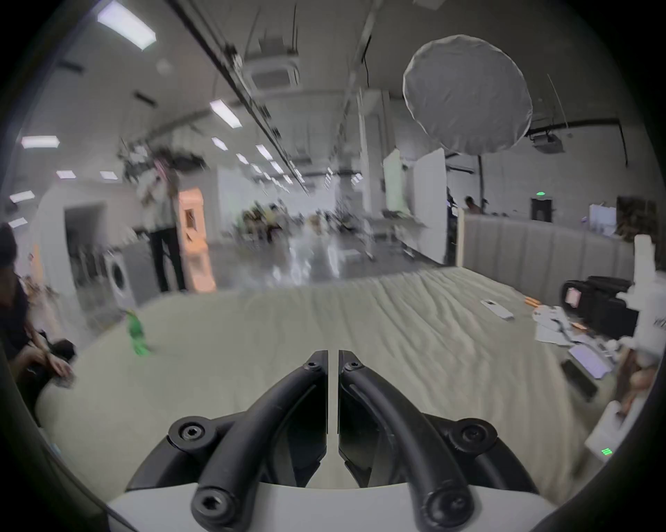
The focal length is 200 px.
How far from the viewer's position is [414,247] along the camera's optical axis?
12.434 feet

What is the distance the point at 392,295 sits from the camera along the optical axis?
835 millimetres

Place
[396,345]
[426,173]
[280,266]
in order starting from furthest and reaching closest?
[280,266] > [426,173] > [396,345]

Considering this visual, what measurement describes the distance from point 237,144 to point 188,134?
1.984m

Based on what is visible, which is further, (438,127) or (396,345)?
(438,127)

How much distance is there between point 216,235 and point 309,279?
5.463 meters

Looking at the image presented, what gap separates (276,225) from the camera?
17.294 ft

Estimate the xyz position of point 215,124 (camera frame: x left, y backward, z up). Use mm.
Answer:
(4062, -4811, 4906)

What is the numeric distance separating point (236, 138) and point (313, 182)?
3508 millimetres

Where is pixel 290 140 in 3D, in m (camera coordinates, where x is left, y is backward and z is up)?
(1.640, -6.452, 4.831)

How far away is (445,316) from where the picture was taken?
2.018 ft

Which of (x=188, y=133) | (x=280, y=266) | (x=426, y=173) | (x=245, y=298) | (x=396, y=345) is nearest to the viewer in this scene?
(x=396, y=345)

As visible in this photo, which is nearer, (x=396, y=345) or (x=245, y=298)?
(x=396, y=345)

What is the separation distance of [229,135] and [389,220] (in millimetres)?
6625

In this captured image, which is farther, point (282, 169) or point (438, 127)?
point (282, 169)

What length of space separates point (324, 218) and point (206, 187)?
4681 mm

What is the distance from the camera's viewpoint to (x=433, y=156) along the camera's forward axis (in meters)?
2.485

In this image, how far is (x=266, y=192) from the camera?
22.222 feet

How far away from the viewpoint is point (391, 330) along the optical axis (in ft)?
1.912

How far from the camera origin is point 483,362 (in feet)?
1.223

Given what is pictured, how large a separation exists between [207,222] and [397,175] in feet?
21.159

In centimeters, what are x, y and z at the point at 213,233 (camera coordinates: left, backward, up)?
(438.0, -630.9, 120.6)

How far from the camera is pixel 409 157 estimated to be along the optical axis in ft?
18.734
